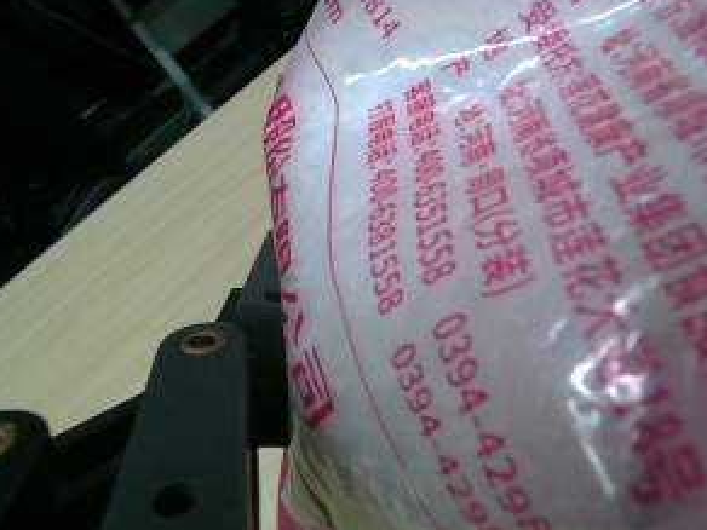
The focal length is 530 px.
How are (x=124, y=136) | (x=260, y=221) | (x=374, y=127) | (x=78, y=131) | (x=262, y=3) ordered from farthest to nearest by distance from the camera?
(x=124, y=136) → (x=78, y=131) → (x=262, y=3) → (x=260, y=221) → (x=374, y=127)

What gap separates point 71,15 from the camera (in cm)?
142.8

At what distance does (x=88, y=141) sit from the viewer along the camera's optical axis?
1.49 meters

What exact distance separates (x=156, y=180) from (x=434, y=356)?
1.379ft

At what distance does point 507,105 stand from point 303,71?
0.141ft

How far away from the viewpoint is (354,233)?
7.8 centimetres

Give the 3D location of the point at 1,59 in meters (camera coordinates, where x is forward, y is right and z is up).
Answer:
(1.304, -0.872, 0.511)

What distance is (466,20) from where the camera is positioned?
85mm

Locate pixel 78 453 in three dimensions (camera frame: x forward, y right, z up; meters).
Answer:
(0.073, -0.038, -0.026)

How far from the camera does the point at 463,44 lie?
84mm

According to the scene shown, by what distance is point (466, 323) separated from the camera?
6.3 centimetres

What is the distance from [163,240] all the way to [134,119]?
173.8 cm

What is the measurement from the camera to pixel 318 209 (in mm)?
85

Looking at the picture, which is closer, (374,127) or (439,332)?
(439,332)

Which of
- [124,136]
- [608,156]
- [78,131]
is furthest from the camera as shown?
[124,136]

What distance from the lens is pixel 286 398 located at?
0.09 metres

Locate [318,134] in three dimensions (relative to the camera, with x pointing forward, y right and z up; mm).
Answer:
(92, -6, 23)

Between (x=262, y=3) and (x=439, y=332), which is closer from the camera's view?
(x=439, y=332)

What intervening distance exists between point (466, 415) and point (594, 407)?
0.01 meters

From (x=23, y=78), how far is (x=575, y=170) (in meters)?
1.61

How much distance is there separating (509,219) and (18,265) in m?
1.60

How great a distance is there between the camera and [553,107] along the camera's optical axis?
72 mm

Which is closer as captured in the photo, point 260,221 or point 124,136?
point 260,221
